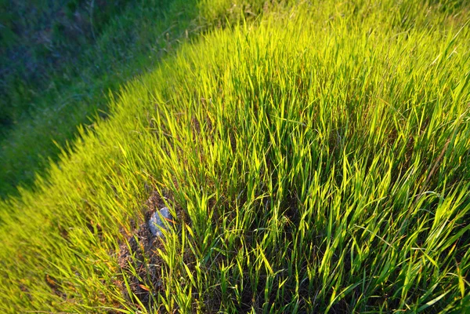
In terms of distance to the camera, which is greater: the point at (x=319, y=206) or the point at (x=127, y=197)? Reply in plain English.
In terms of distance to the camera, between the point at (x=319, y=206) and the point at (x=127, y=197) the larger belongs to the point at (x=127, y=197).
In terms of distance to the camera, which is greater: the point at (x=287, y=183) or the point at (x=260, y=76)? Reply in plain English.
In terms of distance to the camera, between the point at (x=287, y=183) and the point at (x=260, y=76) the larger belongs to the point at (x=260, y=76).
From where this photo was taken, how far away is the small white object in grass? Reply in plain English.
The camera depth at the small white object in grass is 4.1 feet.
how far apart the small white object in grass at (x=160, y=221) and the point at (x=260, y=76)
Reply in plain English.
Taking depth into account, the small white object in grass at (x=160, y=221) and the point at (x=260, y=76) are 1.6 feet apart.
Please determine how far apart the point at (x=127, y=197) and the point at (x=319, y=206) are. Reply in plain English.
Taking depth into account, the point at (x=127, y=197) and the point at (x=319, y=206) are 1.9 feet apart.
